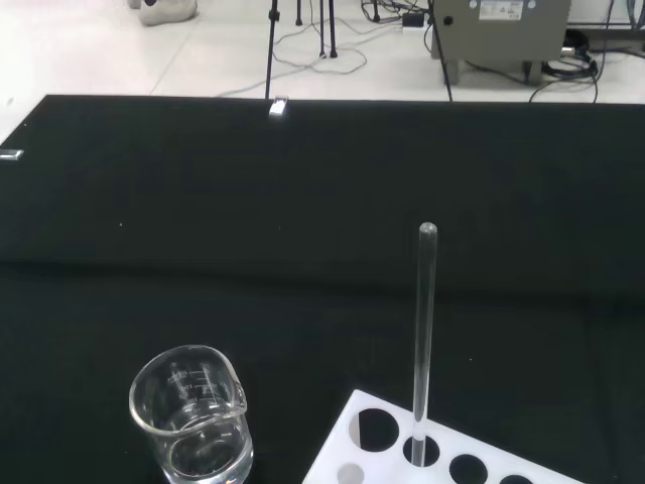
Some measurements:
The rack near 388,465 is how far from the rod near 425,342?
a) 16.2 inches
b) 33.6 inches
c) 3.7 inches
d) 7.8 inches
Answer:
c) 3.7 inches
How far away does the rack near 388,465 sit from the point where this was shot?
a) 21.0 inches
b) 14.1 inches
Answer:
b) 14.1 inches
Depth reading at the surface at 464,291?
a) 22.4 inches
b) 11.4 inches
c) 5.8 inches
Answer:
a) 22.4 inches
